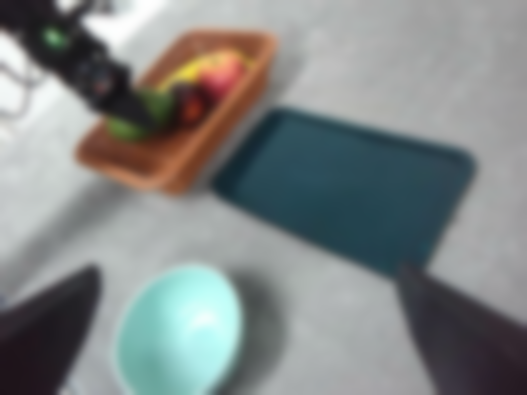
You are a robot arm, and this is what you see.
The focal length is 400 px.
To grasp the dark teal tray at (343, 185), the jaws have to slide right.
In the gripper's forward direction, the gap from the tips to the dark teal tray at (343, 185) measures 12.2 in.
